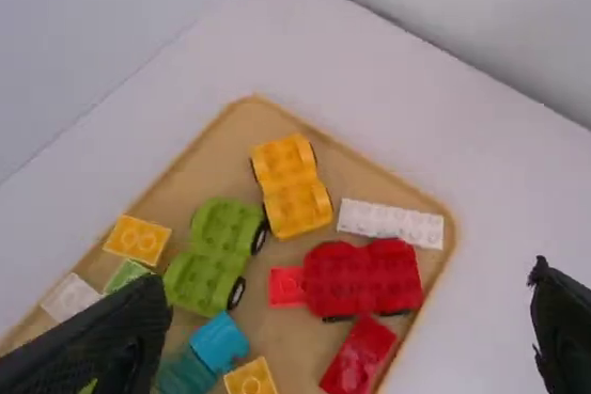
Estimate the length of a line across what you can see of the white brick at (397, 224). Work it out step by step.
Actual size ≈ 9.6 cm
Edge pixels: (339, 213), (443, 234)
Apparent size = √((443 − 339)² + (234 − 213)²) = 106 px
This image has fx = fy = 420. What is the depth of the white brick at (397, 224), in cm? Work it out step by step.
Distance = focal length × actual size ÷ apparent size = 420 × 9.6 ÷ 106 = 38.0 cm
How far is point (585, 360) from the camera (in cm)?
8.0
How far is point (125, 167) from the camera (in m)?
0.41
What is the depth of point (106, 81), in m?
0.44
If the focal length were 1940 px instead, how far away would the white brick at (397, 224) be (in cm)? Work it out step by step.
Distance = focal length × actual size ÷ apparent size = 1940 × 9.6 ÷ 106 = 175.7 cm
